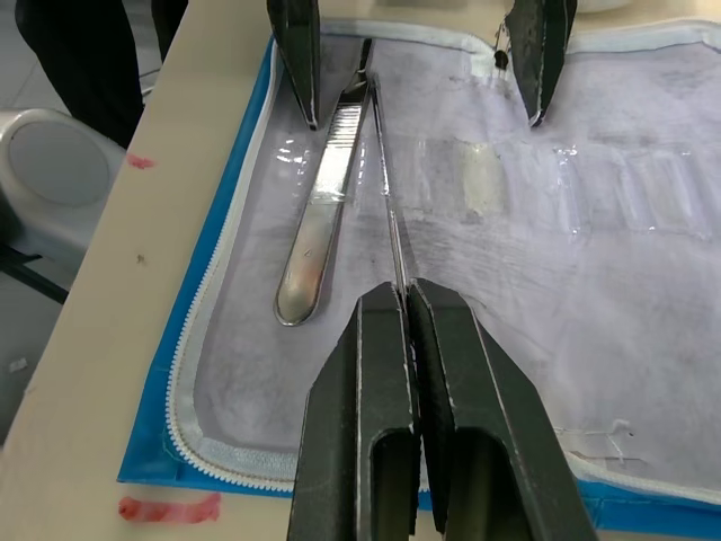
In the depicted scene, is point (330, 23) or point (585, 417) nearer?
point (585, 417)

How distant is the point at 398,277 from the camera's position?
0.395ft

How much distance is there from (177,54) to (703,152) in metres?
0.191

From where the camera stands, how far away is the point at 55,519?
93 mm

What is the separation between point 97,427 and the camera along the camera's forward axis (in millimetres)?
103

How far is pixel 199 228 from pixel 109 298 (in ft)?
0.101

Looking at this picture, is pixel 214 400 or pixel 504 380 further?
pixel 214 400

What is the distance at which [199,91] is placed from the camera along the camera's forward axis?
160 mm

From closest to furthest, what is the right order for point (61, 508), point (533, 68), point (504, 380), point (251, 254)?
point (504, 380), point (61, 508), point (251, 254), point (533, 68)

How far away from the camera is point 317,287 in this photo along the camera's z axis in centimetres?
11.9

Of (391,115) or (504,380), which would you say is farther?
(391,115)

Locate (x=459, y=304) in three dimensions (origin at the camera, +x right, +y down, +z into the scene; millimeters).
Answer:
(19, 8, 84)

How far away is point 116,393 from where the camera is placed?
107mm

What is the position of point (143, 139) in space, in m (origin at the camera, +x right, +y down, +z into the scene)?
(-0.072, -0.042, 0.147)

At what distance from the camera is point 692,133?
0.492ft

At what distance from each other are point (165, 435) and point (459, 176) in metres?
0.108

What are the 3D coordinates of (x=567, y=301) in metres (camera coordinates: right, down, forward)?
(0.057, 0.010, 0.122)

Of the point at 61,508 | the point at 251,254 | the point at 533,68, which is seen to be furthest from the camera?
the point at 533,68

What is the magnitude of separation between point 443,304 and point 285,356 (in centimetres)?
4.5

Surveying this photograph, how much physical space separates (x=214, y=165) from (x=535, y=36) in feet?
0.381

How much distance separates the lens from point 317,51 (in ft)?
0.493

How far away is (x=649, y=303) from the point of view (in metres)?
0.122

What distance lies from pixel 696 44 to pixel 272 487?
21.2 cm
